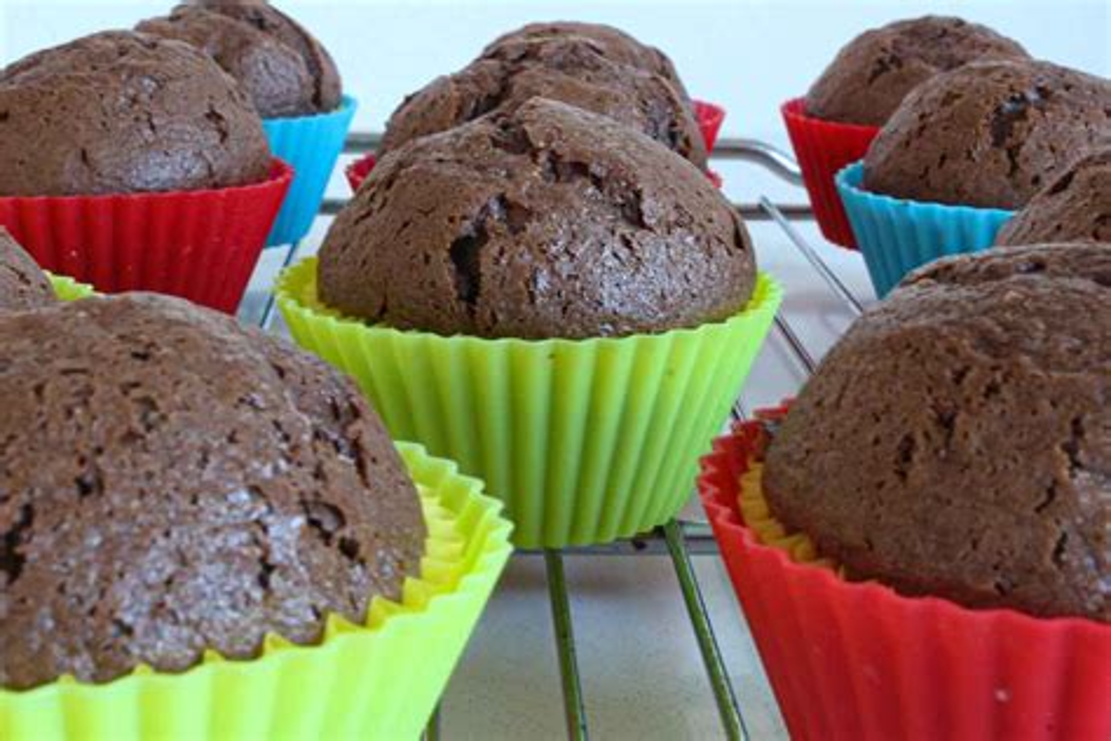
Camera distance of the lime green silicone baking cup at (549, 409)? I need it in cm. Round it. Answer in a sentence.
From the viewpoint of this photo, the lime green silicone baking cup at (549, 409) is 39 cm away.
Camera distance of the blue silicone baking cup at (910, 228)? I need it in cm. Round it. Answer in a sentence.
From the viewpoint of this photo, the blue silicone baking cup at (910, 228) is 47 cm away.
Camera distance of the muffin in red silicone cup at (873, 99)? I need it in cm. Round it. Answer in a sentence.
From the viewpoint of this photo, the muffin in red silicone cup at (873, 99) is 55 cm away.
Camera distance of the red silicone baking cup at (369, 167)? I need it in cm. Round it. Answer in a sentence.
From the viewpoint of this photo, the red silicone baking cup at (369, 167) is 51 cm away.
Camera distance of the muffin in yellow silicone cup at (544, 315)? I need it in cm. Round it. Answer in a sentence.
From the viewpoint of this photo, the muffin in yellow silicone cup at (544, 315) is 39 cm away.
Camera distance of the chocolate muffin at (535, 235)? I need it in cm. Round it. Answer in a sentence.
From the viewpoint of this photo, the chocolate muffin at (535, 235) is 39 cm away.
